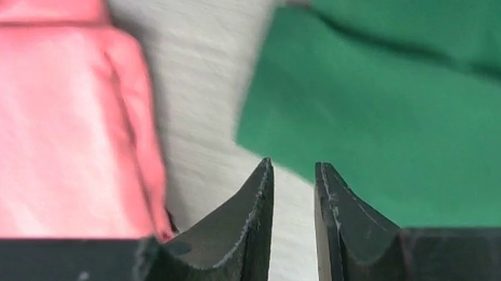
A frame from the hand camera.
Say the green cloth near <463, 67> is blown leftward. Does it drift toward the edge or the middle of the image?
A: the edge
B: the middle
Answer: B
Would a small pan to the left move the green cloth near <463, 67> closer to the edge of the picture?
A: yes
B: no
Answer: A
